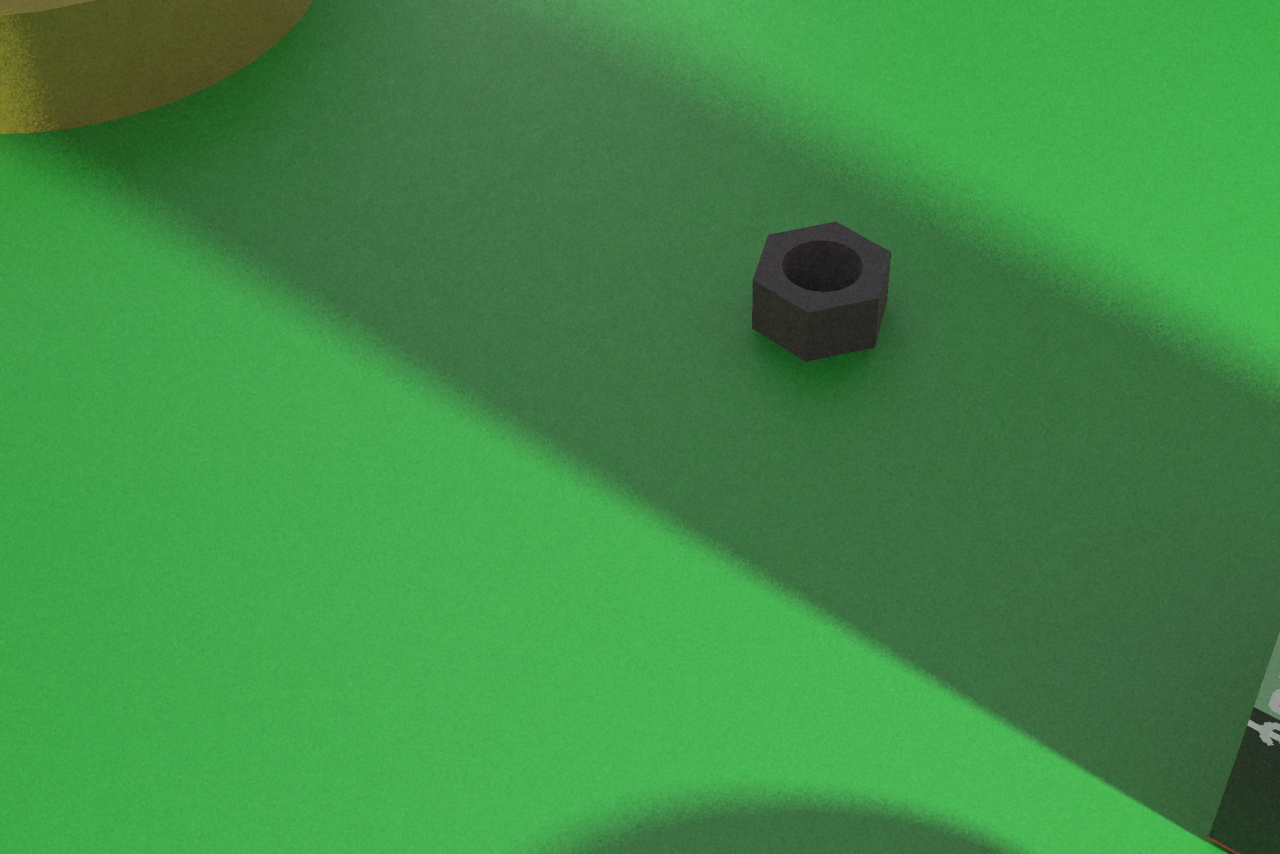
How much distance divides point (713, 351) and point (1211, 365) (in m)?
0.075

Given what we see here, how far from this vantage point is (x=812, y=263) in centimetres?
28.0

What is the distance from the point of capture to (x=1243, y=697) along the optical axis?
22.6 centimetres

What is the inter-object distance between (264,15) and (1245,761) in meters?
0.224

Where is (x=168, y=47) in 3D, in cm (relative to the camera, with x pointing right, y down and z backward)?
(-8.4, -6.8, -32.0)

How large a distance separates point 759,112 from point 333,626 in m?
0.131

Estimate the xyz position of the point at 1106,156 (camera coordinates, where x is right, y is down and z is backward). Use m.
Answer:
(0.080, -0.046, -0.306)

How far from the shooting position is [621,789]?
8.62 inches

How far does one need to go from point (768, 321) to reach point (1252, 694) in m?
0.090

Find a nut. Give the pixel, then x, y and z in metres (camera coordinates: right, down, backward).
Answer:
(820, 270), at (0.028, -0.025, -0.281)

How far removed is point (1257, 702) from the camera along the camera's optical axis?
19.2cm

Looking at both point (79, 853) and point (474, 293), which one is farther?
point (474, 293)

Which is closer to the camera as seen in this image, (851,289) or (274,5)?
(851,289)

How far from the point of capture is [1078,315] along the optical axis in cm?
27.8

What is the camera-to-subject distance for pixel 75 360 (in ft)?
0.912

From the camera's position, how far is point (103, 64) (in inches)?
12.45

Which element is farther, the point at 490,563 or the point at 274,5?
the point at 274,5

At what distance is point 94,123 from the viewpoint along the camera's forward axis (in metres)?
0.323
